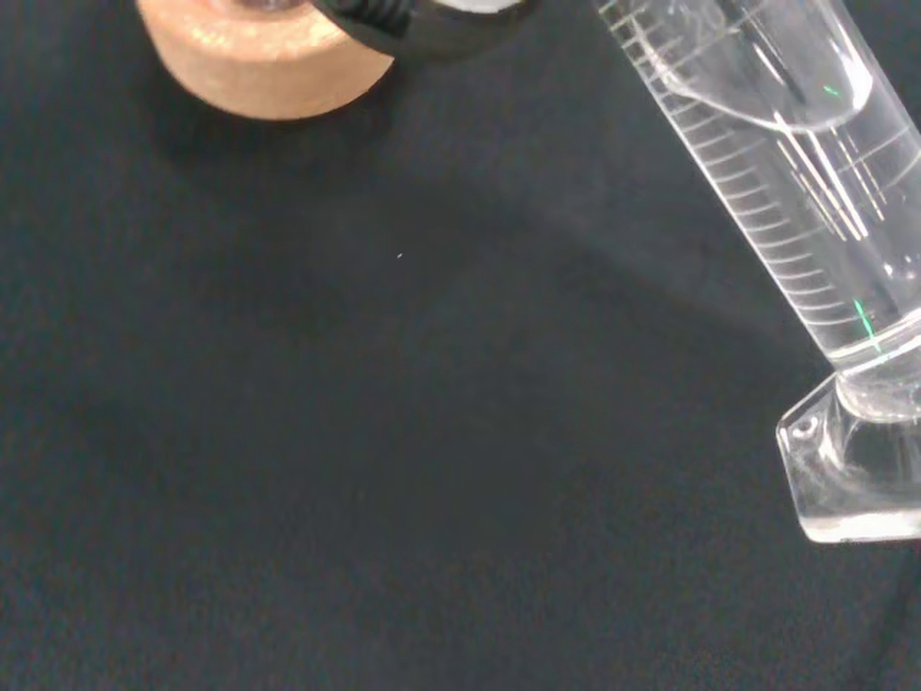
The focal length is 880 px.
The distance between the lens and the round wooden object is 0.241 metres.
